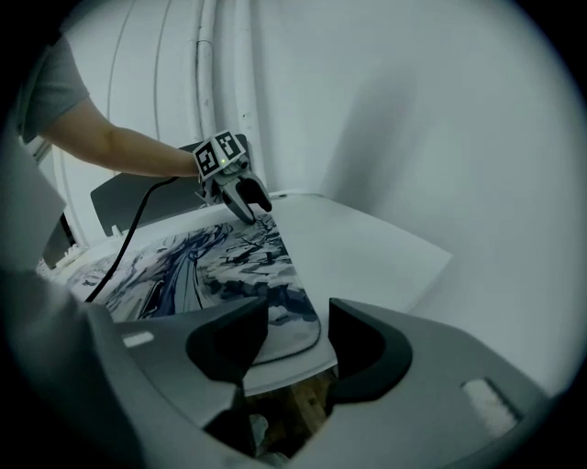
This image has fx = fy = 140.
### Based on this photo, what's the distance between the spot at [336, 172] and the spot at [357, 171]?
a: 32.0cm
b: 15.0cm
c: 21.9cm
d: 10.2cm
d: 10.2cm

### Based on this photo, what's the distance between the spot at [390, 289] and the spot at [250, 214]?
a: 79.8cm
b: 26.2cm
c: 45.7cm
b: 26.2cm

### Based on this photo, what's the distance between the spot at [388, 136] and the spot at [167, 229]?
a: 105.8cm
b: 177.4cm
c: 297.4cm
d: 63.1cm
d: 63.1cm

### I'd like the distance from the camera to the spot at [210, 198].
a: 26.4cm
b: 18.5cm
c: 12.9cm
a: 26.4cm

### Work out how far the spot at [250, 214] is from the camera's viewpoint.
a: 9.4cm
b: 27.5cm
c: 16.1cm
b: 27.5cm

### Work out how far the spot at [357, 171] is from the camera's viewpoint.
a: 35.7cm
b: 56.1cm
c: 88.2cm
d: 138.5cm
a: 35.7cm

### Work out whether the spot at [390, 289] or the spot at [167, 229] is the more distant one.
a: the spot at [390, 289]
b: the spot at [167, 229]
b: the spot at [167, 229]

